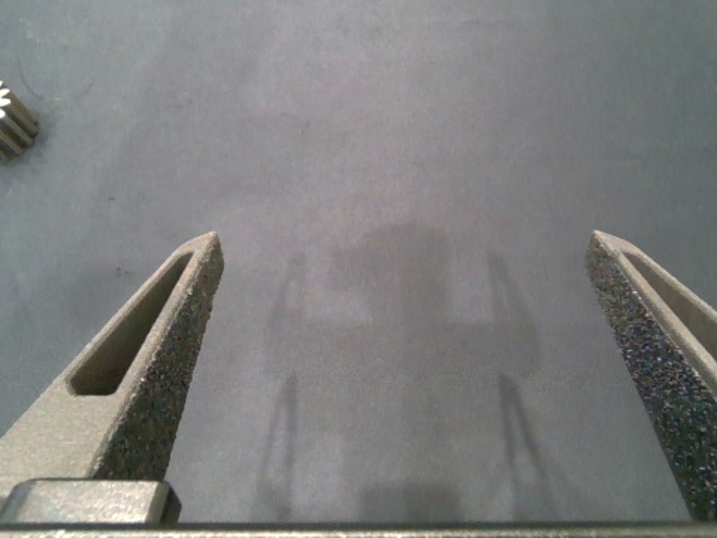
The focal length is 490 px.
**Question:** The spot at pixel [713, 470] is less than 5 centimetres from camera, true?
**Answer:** no

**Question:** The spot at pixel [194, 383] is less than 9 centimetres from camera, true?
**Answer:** no

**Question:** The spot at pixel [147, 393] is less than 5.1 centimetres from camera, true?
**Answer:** no

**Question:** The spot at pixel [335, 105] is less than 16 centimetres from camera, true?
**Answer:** no

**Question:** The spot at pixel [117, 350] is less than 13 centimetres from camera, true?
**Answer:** yes

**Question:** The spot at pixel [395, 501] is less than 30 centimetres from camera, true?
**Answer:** yes

